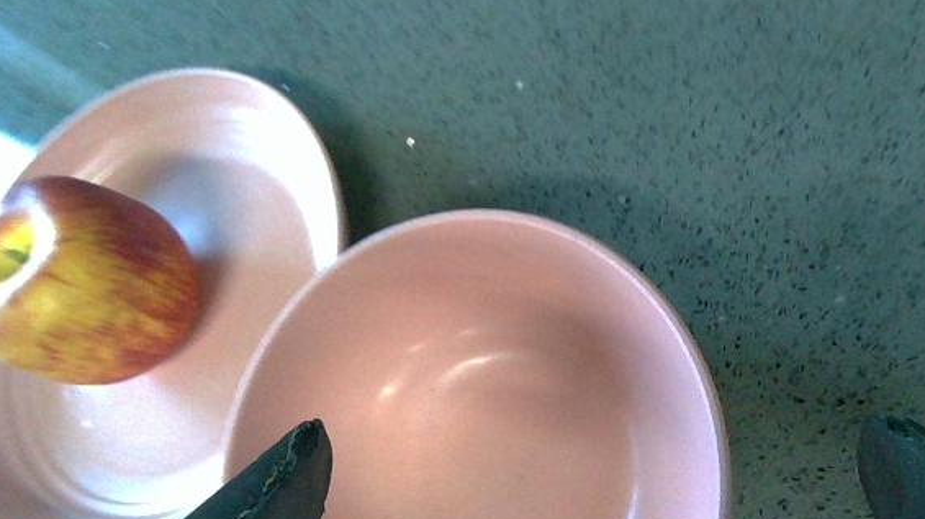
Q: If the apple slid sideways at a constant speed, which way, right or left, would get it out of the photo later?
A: right
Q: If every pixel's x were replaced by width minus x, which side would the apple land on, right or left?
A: right
